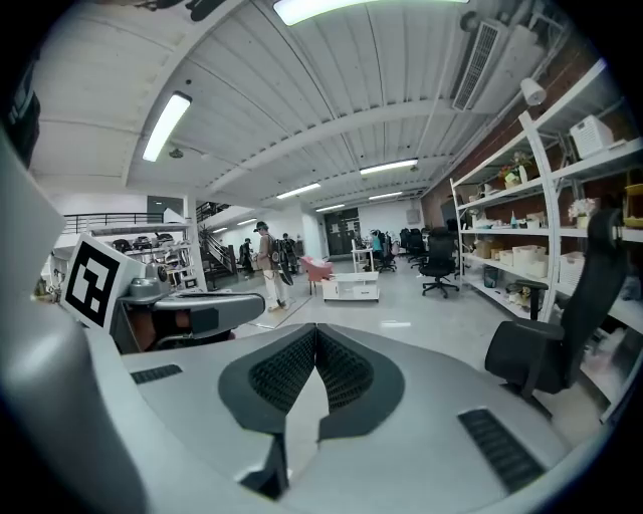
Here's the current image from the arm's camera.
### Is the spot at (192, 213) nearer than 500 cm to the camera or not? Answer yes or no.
Yes

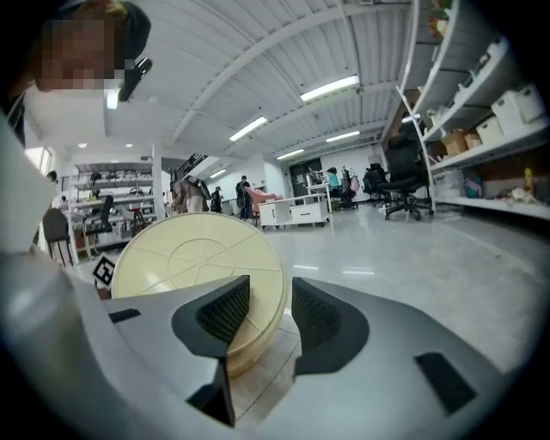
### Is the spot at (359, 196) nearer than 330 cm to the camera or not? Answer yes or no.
No

